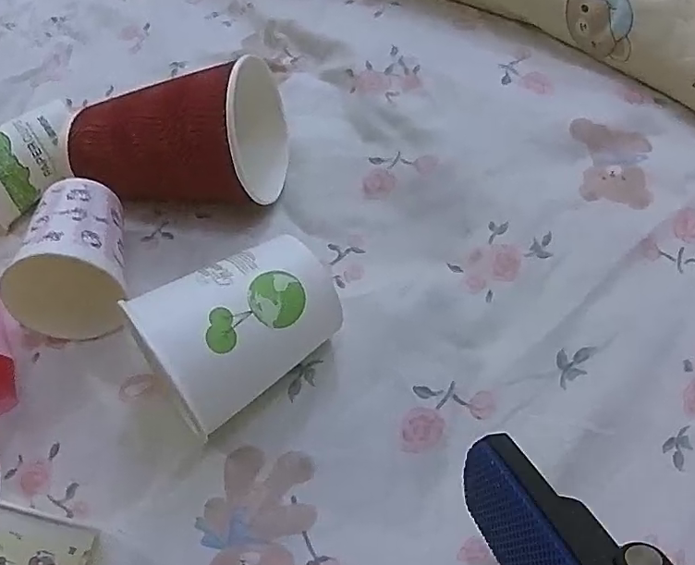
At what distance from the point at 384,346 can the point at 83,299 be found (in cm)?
15.6

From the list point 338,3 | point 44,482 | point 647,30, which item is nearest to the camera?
point 44,482

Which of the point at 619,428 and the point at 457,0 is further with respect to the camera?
the point at 457,0

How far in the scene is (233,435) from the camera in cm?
25.3

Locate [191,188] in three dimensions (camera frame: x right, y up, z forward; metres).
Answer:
(-0.084, 0.052, 0.300)

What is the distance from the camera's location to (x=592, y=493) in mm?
209

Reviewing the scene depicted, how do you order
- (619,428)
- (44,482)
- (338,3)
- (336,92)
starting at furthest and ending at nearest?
(338,3)
(336,92)
(44,482)
(619,428)

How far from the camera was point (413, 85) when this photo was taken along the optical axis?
35.4cm

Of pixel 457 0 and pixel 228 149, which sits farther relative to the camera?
pixel 457 0

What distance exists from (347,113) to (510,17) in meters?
0.14

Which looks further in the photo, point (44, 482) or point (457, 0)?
point (457, 0)

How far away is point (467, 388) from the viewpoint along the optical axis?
0.825 feet

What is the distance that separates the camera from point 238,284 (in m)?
0.23

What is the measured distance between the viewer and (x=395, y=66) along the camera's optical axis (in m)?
0.36

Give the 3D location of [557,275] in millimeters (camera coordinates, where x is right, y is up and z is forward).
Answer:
(105, 3, 270)

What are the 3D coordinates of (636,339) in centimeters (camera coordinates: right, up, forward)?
(13.7, -2.6, 24.2)

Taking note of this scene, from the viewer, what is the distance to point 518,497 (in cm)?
9.2

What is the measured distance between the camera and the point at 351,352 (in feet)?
0.89

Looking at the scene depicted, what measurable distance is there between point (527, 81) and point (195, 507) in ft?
1.02

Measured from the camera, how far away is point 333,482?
0.777ft

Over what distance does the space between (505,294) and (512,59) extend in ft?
0.58

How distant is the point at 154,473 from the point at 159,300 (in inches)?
3.47

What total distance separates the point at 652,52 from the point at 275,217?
26.3 centimetres
